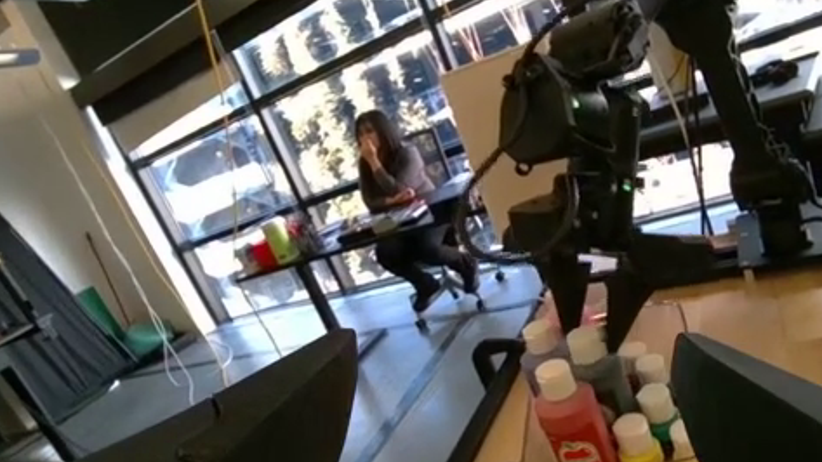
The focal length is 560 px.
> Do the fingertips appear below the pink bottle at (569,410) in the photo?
Nope.
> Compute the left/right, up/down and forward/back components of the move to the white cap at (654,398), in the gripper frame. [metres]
Right: 0.148m, down: 0.212m, forward: 0.299m.
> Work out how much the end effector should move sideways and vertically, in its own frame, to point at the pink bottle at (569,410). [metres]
Right: 0.072m, down: 0.204m.
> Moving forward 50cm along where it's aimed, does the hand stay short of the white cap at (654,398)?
Nope.
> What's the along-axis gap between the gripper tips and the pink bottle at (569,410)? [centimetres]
27.1cm.
